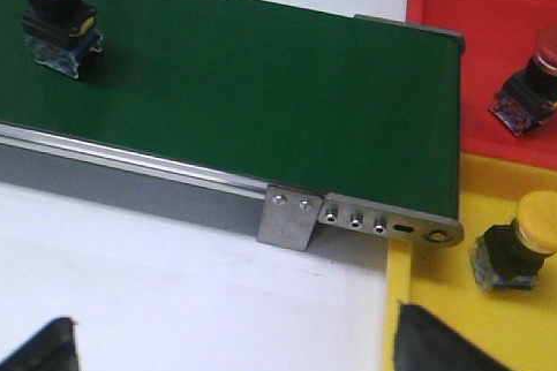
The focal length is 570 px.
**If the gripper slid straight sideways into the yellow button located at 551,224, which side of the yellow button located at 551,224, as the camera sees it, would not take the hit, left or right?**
right

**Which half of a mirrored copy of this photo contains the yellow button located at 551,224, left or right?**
left

